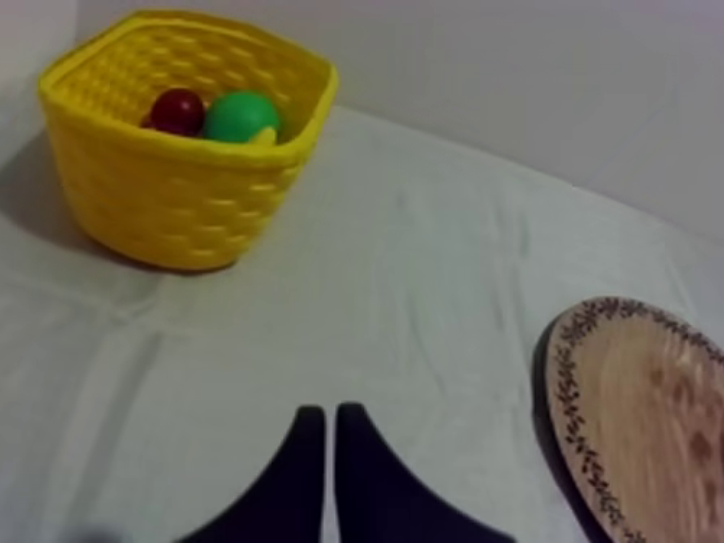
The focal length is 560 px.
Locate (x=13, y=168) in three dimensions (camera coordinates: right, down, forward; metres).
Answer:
(-0.283, -0.086, 0.387)

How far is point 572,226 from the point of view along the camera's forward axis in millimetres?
590

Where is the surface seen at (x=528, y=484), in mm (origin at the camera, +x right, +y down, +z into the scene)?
(103, 129, 314)

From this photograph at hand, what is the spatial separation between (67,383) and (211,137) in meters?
0.233

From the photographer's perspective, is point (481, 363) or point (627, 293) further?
point (627, 293)

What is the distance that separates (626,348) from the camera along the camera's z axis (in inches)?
17.21

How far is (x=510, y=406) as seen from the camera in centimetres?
36.1

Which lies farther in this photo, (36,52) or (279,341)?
(36,52)

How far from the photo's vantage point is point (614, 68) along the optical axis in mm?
591

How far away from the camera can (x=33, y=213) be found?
358mm

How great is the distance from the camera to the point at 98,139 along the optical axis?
10.99 inches

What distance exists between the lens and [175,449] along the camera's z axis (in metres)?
0.265

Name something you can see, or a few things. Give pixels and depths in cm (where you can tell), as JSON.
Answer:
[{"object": "banana", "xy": [263, 135]}, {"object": "green fruit", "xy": [242, 114], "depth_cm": 42.5}, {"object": "small red fruit", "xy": [175, 110], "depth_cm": 43.0}]

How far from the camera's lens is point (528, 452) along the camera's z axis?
33.3 cm

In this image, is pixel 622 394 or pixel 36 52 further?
pixel 36 52

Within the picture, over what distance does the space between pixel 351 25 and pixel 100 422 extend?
0.497 m

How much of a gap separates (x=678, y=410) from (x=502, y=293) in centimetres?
18.5

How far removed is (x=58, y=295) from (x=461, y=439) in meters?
0.265
